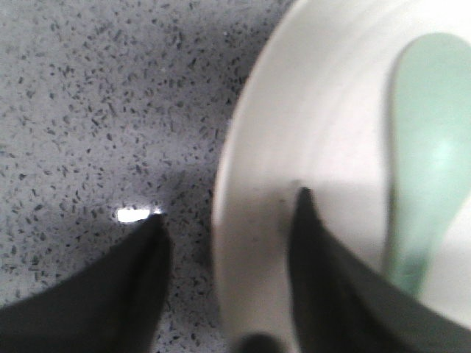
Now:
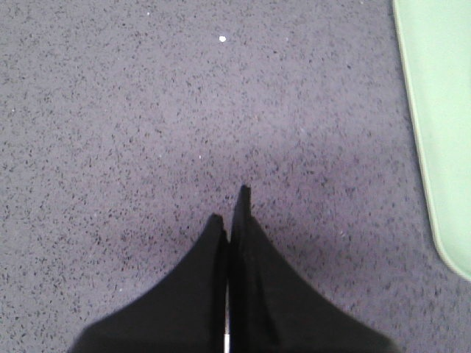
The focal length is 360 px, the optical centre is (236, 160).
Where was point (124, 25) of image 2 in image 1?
out of view
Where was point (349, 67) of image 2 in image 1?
out of view
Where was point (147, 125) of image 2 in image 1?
out of view
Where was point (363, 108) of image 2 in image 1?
out of view
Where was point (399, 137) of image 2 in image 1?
out of view
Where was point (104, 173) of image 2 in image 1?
out of view
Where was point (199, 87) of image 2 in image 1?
out of view
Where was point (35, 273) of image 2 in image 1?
[53, 90]
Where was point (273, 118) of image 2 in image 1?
out of view
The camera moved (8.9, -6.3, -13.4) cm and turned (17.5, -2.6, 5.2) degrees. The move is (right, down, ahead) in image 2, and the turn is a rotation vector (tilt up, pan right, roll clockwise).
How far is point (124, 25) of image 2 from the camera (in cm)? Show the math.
Match in image 1: out of view, so can't triangulate
Estimated depth ~ 33.8 cm
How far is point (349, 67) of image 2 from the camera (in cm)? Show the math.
Match in image 1: out of view, so can't triangulate
Estimated depth ~ 31.0 cm
